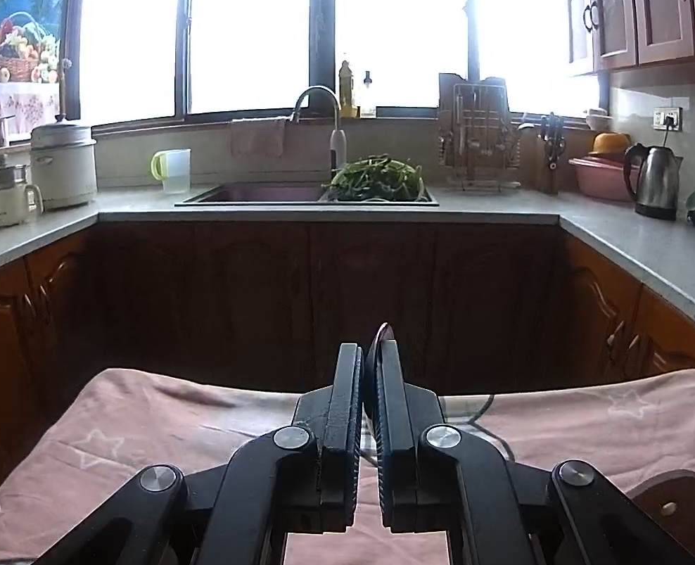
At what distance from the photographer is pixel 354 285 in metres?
1.243

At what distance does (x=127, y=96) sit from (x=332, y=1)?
1.099 m

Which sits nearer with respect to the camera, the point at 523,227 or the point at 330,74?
the point at 523,227

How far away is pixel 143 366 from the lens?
4.644 ft

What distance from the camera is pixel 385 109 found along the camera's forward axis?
1.692 meters

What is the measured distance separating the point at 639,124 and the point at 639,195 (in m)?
0.516

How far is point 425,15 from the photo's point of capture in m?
1.612

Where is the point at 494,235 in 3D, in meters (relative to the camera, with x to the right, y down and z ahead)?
(0.408, -0.127, 1.153)

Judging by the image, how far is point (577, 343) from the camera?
0.991 metres

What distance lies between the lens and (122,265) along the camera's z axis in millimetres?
1282

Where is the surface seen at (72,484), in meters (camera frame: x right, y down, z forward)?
(-0.251, 0.190, 0.307)

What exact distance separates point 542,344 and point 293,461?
1.304 metres

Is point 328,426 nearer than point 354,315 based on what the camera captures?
Yes

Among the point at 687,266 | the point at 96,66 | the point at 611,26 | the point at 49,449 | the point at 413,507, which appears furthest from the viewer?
the point at 96,66

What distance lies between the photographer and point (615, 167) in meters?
1.247

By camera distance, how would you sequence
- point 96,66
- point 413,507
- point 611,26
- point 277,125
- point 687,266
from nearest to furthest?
point 413,507 < point 687,266 < point 611,26 < point 277,125 < point 96,66

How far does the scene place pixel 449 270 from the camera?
1.204 meters

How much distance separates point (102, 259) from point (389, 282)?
93.7cm

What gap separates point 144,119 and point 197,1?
62.2cm

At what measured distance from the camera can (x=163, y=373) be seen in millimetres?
1415

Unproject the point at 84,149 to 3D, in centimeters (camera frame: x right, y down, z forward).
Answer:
(-95.2, -45.4, 130.4)

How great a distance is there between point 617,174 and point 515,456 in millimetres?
1271
